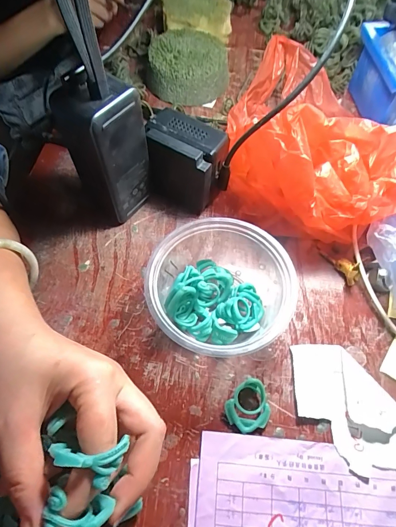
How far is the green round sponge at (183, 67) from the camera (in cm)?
43.5
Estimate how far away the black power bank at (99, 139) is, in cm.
30.5
